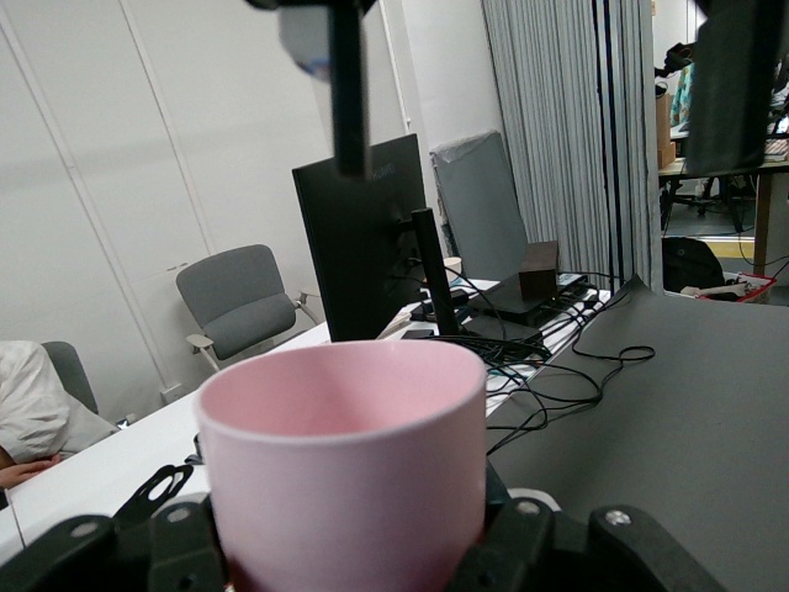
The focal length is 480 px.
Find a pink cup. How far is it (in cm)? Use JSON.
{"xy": [343, 449], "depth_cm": 8.7}
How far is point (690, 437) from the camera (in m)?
0.661
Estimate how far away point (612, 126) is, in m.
1.095
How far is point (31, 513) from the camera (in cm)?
83.5
